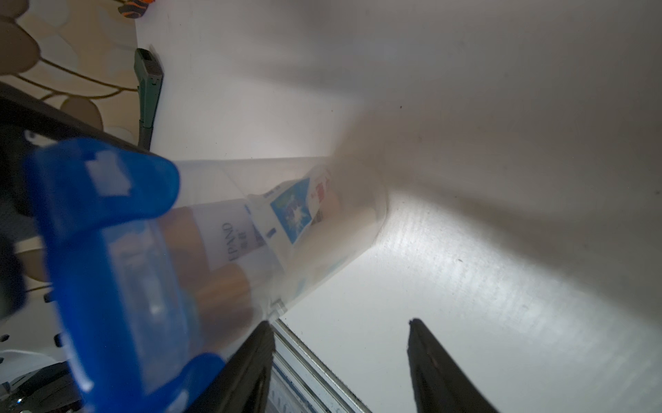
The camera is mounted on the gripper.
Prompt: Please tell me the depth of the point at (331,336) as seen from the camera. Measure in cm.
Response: 21.5 centimeters

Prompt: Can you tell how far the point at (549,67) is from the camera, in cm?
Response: 10.1 centimeters

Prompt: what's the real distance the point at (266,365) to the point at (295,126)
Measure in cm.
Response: 15.9 centimeters

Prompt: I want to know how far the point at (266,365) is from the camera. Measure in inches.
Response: 3.4 inches

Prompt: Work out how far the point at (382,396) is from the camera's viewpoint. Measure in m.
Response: 0.191 meters

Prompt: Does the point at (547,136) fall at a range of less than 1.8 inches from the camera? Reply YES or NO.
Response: NO

